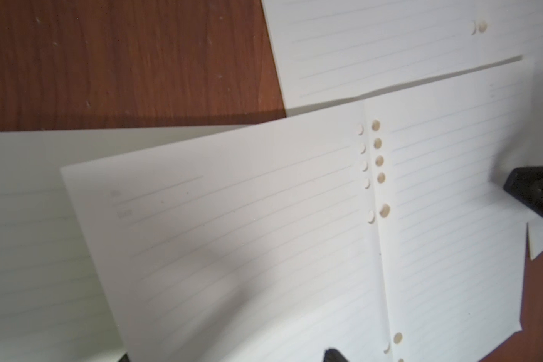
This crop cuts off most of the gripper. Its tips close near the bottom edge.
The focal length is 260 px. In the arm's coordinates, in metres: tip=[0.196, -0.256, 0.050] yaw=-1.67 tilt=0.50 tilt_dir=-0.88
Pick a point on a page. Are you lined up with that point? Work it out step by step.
Page: at (230, 232)
Spot straight below the gripper: (210, 311)
Offset right in the picture ≈ 0.010 m
Offset up in the picture ≈ 0.036 m
Picture right, in the arm's axes = (cos(yaw), sin(yaw)) = (cos(-1.67), sin(-1.67)) = (-0.099, -0.995)
Picture up, in the arm's axes = (-sin(yaw), cos(yaw)) = (0.995, -0.099)
Move = offset right × picture right + offset up × picture up = 0.010 × (-0.099, -0.995) + 0.036 × (0.995, -0.099) = (0.035, -0.014) m
Target = tip + move = (0.196, -0.256) + (0.035, -0.014) = (0.231, -0.270) m
Distance to move = √(0.035² + (-0.014)²) = 0.038 m
Lined up (within 0.02 m)? 0.038 ≥ 0.02, so no
